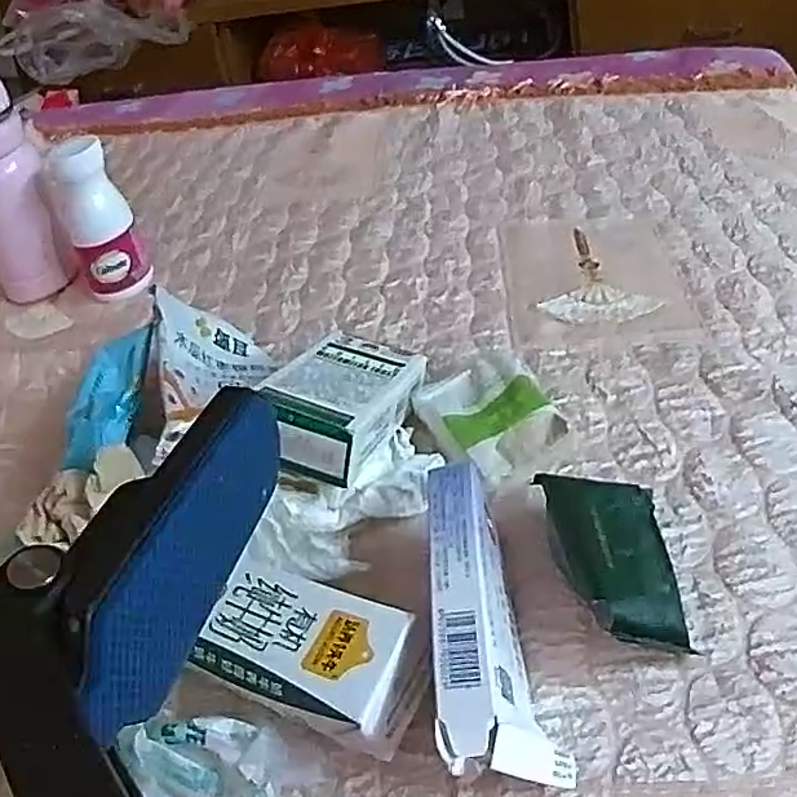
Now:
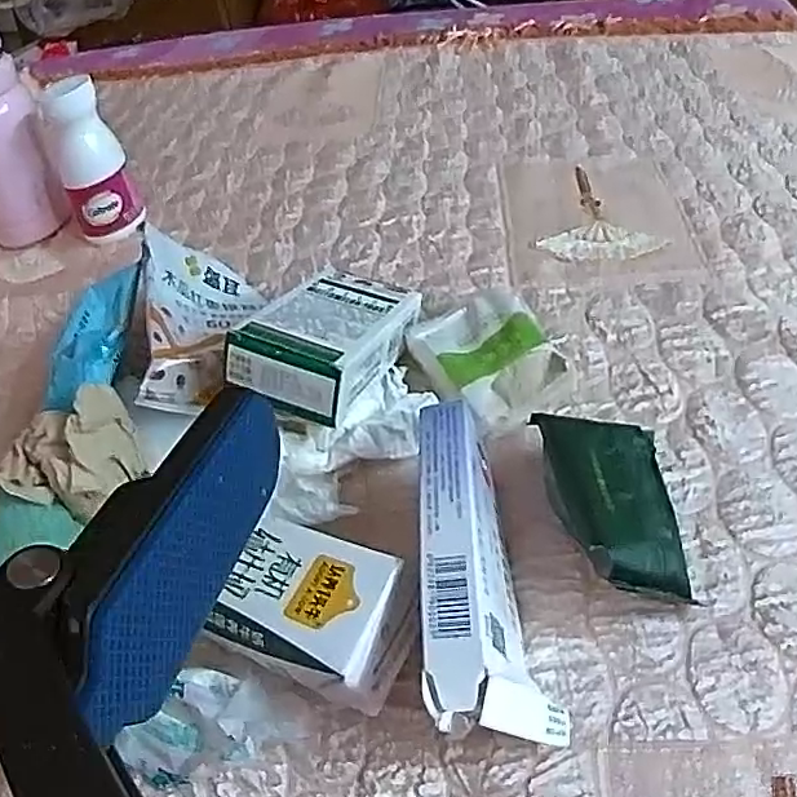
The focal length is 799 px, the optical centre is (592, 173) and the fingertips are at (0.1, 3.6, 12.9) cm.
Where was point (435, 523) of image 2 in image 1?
[444, 580]
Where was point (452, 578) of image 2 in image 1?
[462, 632]
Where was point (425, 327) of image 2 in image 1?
[431, 389]
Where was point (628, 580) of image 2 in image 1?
[628, 631]
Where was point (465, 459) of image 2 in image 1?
[472, 518]
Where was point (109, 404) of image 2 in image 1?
[126, 463]
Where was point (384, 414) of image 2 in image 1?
[393, 474]
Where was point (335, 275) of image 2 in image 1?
[342, 338]
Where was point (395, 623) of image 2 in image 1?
[408, 675]
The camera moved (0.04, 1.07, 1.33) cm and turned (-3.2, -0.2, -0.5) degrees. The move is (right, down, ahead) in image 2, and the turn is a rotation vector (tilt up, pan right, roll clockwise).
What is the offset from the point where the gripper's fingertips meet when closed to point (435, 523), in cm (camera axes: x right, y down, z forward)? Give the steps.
Same point in image 1: (444, 580)
Lens distortion: too large to triangulate
Depth ≈ 23.2 cm
Right of the camera ≈ -5.0 cm
Down from the camera ≈ 11.1 cm
From the fingertips = (right, down, depth) - fingertips = (-5.0, 11.1, 23.2) - (0.1, 3.6, 12.9) = (-5.1, 7.5, 10.3) cm
Between the fingers? no
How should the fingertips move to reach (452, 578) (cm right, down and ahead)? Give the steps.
Same point in image 1: (462, 632)
Lens distortion: too large to triangulate
Depth ≈ 21.4 cm
Right of the camera ≈ -4.2 cm
Down from the camera ≈ 12.1 cm
From the fingertips = (right, down, depth) - fingertips = (-4.2, 12.1, 21.4) - (0.1, 3.6, 12.9) = (-4.3, 8.5, 8.5) cm
Between the fingers? no
